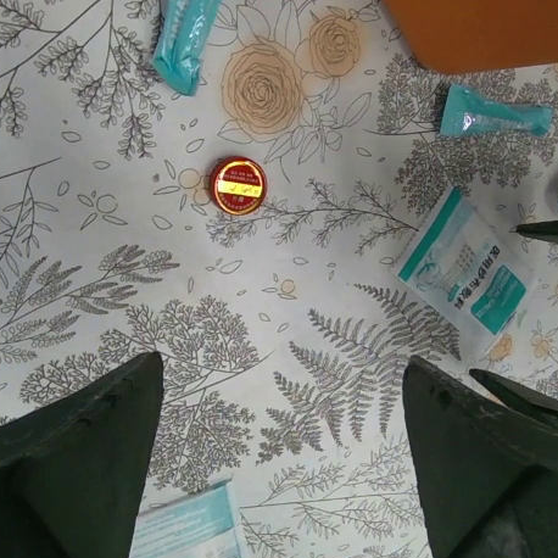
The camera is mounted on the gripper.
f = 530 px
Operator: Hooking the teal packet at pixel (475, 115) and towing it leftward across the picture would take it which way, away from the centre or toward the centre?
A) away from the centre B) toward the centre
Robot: B
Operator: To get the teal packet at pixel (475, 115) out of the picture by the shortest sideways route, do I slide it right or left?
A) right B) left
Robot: A
